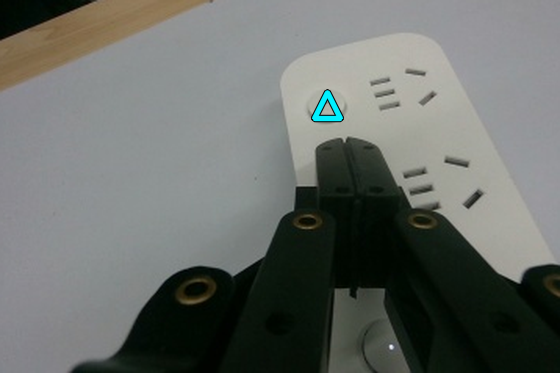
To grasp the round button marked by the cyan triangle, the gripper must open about 1.4 centimeters.
